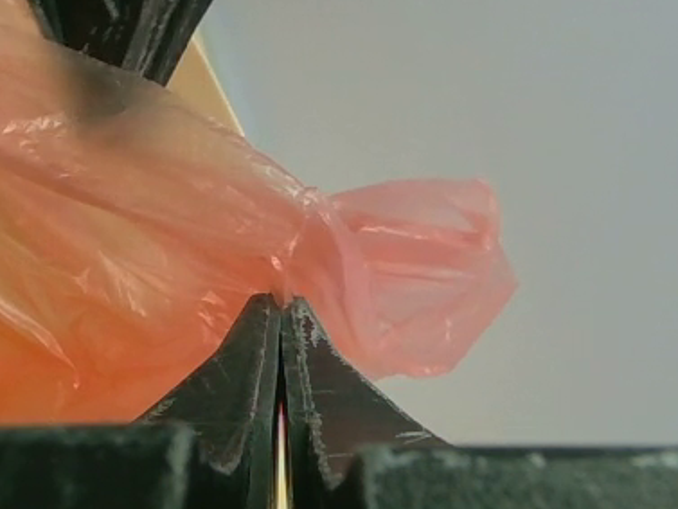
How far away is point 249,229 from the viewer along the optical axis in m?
0.178

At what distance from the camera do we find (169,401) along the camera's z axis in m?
0.088

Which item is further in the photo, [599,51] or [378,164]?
[378,164]

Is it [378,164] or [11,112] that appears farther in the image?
[378,164]

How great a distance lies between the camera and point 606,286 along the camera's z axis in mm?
575

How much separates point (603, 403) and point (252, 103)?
1.541ft

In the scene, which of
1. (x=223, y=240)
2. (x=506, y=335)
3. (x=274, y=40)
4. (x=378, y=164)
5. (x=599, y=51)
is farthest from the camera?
(x=274, y=40)

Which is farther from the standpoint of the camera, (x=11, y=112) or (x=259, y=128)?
(x=259, y=128)

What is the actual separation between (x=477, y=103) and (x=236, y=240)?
50.0 centimetres

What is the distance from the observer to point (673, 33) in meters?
0.545

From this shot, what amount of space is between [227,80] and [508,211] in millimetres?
373

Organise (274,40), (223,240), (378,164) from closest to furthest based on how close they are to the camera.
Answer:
(223,240)
(378,164)
(274,40)

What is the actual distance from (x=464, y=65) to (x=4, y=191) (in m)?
0.511

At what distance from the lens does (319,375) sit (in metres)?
0.099

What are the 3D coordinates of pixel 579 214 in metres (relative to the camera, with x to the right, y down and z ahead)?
(0.194, -0.033, 0.587)

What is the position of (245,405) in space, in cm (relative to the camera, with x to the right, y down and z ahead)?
(-1.2, 1.9, 8.7)

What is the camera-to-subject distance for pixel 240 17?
80.0 cm

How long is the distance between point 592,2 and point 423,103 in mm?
167

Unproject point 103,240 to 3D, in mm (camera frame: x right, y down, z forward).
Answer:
(-67, -4, 196)

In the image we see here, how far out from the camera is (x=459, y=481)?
0.109ft

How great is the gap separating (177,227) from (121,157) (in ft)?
0.085

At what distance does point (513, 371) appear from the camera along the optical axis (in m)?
0.619

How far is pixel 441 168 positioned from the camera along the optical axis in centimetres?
65.7
